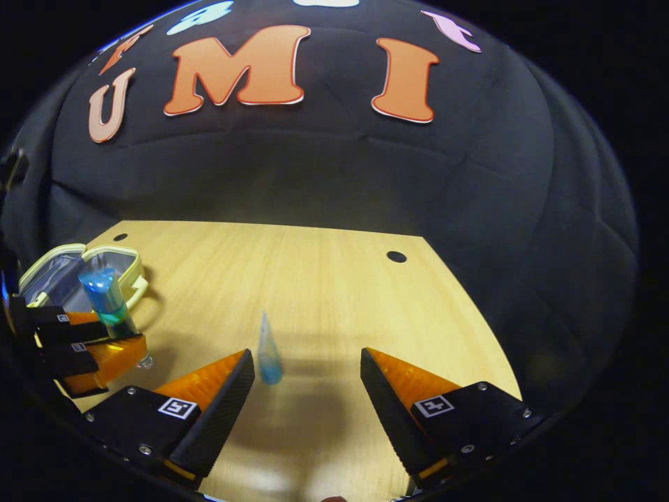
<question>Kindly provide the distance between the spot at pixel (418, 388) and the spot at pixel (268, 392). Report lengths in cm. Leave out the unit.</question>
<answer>21.1</answer>
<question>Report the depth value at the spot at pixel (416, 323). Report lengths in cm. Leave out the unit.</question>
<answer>35.0</answer>
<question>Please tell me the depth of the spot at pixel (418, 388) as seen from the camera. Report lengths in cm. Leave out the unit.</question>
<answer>9.0</answer>
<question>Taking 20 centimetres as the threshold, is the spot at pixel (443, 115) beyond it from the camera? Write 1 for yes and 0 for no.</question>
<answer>1</answer>
